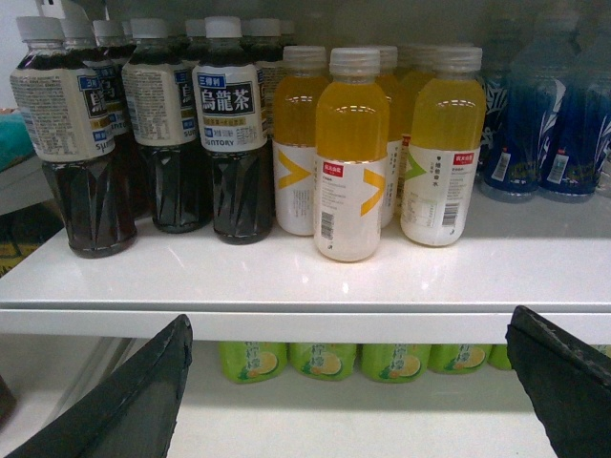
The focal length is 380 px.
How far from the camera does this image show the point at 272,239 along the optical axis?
402mm

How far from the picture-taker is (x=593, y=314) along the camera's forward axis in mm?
315

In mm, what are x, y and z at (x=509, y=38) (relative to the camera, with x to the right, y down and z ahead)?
(247, -251, 473)

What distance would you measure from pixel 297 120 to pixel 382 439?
39.9cm

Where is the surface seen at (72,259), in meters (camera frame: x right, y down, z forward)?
(-0.237, 0.021, 0.372)

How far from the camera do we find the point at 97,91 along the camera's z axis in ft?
1.060

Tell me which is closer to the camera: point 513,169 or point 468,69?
point 468,69

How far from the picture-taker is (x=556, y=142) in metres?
0.476

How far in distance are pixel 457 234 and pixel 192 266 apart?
26.5cm

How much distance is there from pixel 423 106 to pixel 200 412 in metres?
0.467

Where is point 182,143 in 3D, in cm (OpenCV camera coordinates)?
(-12.8, -9.3, 37.3)

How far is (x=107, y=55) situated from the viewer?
0.369 m

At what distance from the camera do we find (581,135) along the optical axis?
1.504 ft

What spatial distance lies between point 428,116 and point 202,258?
0.819ft

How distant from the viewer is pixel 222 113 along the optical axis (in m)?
0.327

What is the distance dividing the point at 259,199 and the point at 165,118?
11.5 centimetres

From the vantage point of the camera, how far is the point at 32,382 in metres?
0.555

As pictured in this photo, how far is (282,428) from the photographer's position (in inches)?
19.33

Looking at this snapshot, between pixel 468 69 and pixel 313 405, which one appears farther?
pixel 313 405

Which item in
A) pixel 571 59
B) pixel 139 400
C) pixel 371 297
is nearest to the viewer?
pixel 139 400

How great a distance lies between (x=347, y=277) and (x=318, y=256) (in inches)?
1.70

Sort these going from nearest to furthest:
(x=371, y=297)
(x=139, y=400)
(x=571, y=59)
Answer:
(x=139, y=400) < (x=371, y=297) < (x=571, y=59)

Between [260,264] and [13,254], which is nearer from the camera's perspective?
[260,264]
